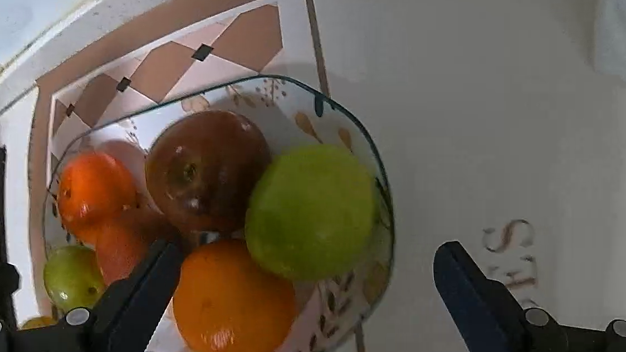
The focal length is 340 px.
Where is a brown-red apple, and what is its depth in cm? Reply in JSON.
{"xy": [208, 179], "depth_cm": 14.4}
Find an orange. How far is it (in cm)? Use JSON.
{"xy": [233, 304], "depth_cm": 13.5}
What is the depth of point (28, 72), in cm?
29.0
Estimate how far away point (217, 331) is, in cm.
13.5
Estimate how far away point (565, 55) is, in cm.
15.9
